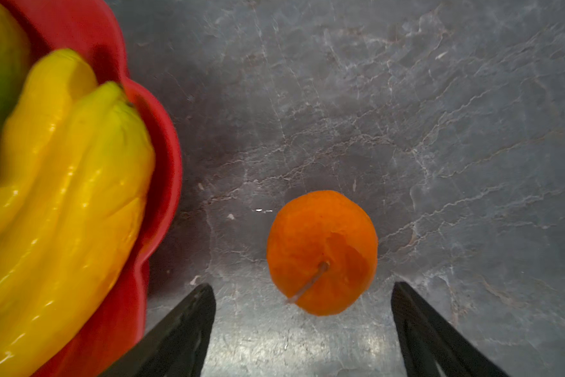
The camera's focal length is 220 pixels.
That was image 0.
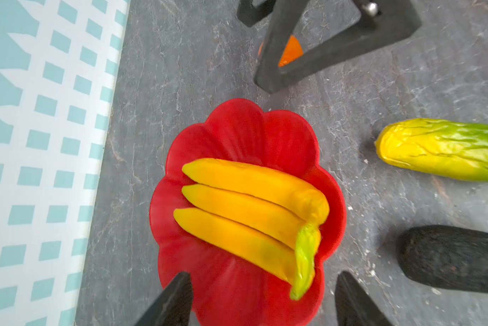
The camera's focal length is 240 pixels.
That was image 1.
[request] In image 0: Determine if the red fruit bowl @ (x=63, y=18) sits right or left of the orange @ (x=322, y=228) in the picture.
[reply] Left.
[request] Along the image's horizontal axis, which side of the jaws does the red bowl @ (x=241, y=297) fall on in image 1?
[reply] Left.
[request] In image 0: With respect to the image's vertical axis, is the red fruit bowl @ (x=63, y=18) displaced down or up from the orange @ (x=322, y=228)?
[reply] Up.
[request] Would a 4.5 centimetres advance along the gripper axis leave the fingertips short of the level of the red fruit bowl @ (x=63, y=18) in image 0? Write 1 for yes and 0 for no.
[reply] 1
